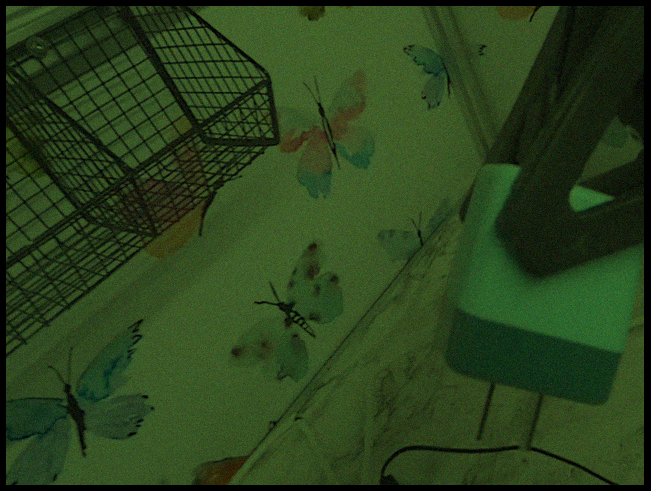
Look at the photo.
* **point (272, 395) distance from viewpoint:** 68.2cm
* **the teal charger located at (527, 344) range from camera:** 10.7cm
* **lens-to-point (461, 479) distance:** 48.6cm
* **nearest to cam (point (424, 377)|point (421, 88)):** point (424, 377)
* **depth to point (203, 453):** 64.2cm
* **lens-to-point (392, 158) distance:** 75.3cm
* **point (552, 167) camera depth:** 10.5cm
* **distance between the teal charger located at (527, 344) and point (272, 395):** 59.6cm
